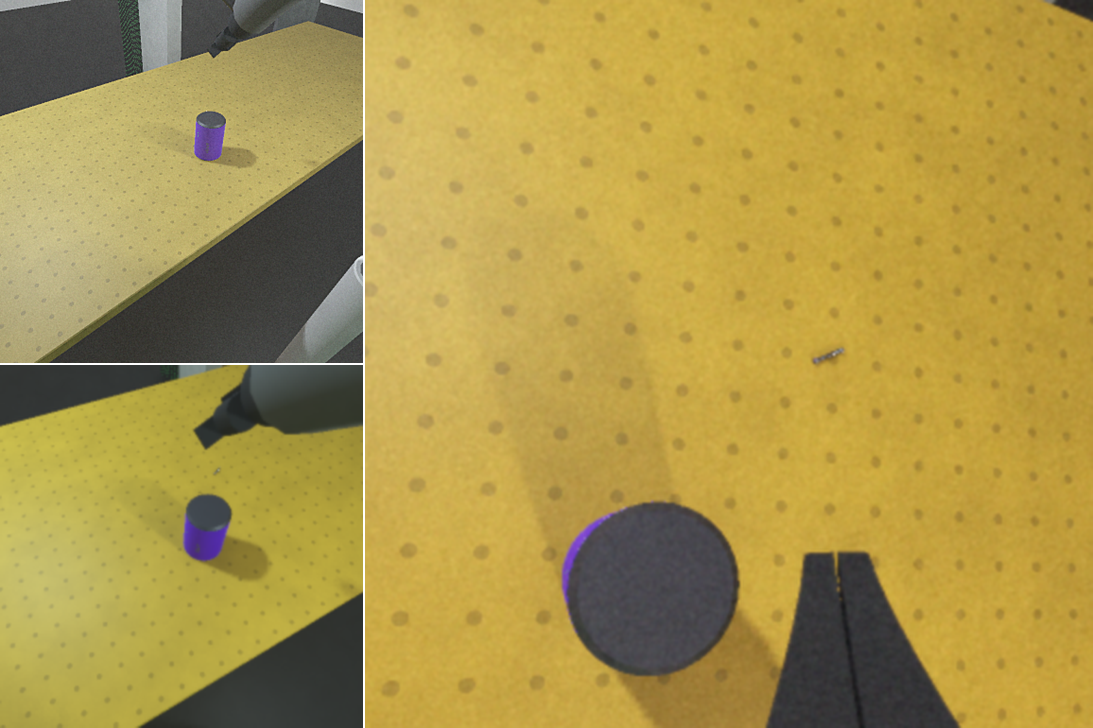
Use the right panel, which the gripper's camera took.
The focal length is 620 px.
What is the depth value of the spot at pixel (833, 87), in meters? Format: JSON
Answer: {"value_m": 0.494}
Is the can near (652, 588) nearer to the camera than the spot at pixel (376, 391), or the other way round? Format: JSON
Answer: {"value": "can near (652, 588)"}
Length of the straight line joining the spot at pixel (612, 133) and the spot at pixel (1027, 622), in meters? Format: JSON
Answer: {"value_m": 0.448}
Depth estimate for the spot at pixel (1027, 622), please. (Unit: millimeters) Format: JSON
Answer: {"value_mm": 420}
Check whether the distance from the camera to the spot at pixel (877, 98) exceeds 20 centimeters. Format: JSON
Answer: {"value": true}
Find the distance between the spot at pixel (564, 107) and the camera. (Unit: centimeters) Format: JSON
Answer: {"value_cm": 42.9}
